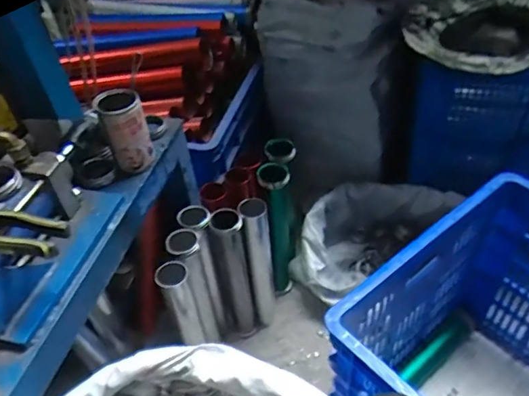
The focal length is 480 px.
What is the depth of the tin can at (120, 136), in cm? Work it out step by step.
Edges: (108, 90), (143, 172)
Actual size ≈ 13.5 cm
Apparent size = √((143 - 108)² + (172 - 90)²) = 89 px
Distance = focal length · actual size / apparent size = 480 · 13.5 / 89 = 72.8 cm
